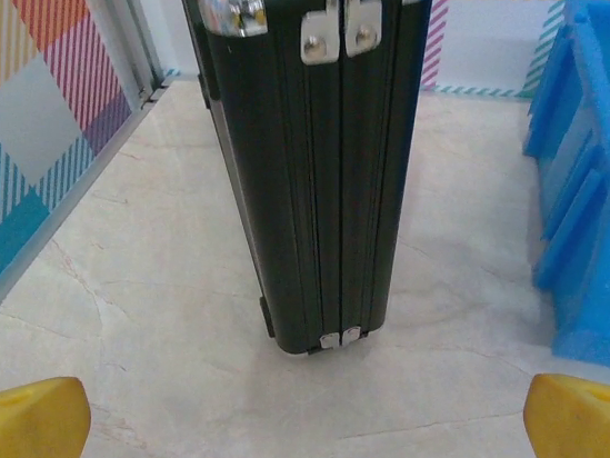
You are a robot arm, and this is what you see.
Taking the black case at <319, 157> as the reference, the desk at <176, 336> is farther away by 5.4 inches.
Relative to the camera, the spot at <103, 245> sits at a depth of 13.2 inches.
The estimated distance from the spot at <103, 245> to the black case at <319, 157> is 10.0 inches.
